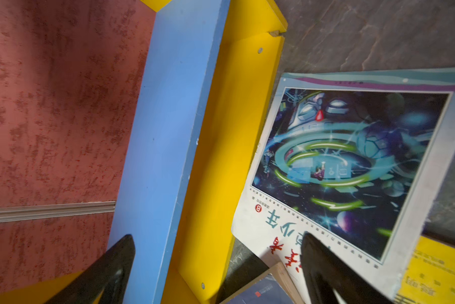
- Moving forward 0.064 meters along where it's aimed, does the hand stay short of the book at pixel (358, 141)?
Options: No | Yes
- Yes
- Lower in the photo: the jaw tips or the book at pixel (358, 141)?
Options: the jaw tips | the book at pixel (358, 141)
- the jaw tips
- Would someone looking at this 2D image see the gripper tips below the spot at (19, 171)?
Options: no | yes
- yes
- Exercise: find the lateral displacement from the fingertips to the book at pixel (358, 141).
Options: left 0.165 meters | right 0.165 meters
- right 0.165 meters
